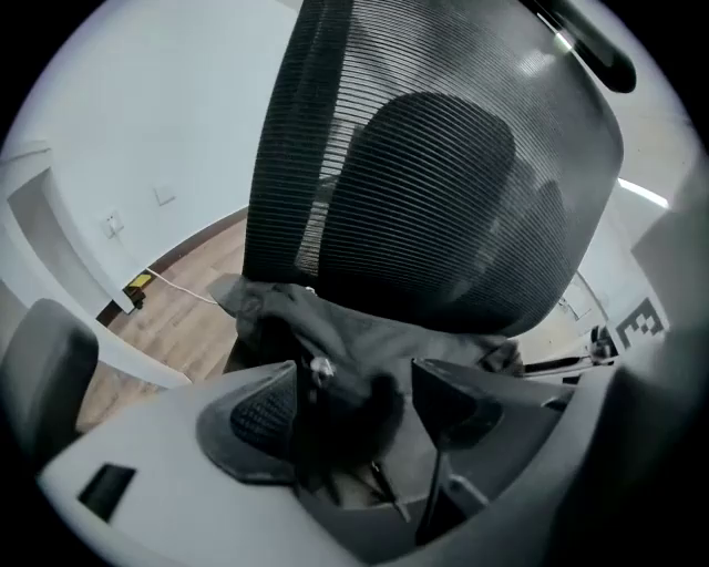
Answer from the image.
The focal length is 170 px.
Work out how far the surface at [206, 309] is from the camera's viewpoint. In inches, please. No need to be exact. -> 30 in
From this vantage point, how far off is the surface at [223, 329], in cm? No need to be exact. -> 73 cm
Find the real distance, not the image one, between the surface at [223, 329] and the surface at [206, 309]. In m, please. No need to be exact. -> 0.18 m
